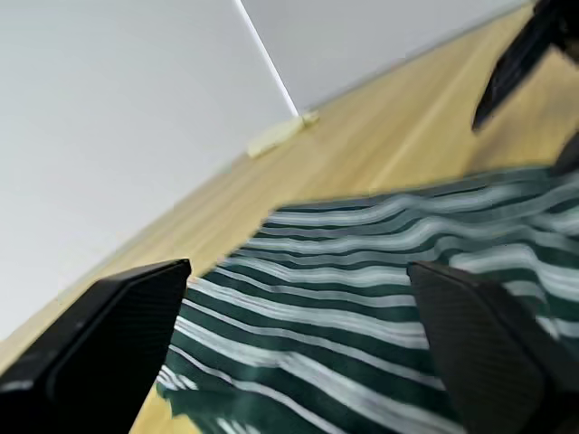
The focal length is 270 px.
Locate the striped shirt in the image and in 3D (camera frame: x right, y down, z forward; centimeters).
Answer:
(381, 270), at (5.8, 2.5, 18.5)

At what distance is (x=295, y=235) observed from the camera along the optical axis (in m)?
0.28

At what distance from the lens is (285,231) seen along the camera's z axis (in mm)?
300

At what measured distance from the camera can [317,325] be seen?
0.17 m

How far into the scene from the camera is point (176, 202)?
0.75m

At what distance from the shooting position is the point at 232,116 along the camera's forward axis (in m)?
0.82

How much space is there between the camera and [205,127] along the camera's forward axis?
0.78m

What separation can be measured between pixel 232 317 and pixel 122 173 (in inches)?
24.15

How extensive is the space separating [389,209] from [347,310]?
0.341ft

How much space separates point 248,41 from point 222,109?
9.43 inches

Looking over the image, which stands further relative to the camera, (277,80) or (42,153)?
(277,80)

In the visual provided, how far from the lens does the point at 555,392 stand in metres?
0.04

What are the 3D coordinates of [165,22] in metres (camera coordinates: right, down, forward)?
(-0.329, -0.538, 0.692)

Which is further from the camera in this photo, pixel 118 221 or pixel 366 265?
pixel 118 221

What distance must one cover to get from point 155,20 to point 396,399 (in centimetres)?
91.1

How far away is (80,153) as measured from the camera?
24.08 inches

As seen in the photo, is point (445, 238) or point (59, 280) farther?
point (59, 280)

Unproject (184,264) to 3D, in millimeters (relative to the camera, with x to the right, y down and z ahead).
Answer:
(-38, 10, 93)
